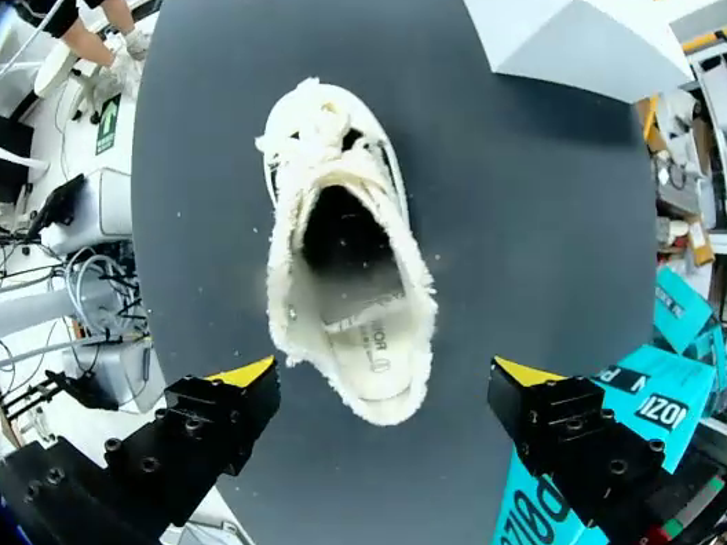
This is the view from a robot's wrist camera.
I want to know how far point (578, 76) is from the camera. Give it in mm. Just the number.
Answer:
206
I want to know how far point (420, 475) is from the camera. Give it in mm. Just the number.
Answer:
270
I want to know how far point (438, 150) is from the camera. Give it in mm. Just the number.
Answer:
234
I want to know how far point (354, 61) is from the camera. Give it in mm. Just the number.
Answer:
216
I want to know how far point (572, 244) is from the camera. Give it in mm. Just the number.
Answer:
259
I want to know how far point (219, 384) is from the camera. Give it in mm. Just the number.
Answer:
83
